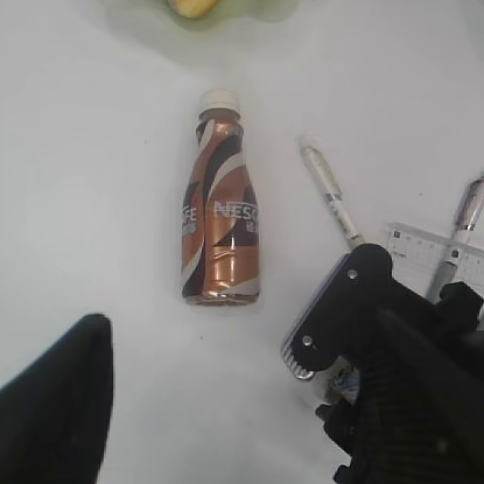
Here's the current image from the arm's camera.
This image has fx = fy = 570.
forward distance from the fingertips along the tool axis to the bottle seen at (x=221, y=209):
276 mm
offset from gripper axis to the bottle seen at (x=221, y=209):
10 mm to the left and 77 mm down
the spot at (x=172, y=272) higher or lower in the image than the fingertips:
higher
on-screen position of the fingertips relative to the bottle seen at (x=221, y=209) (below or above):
below
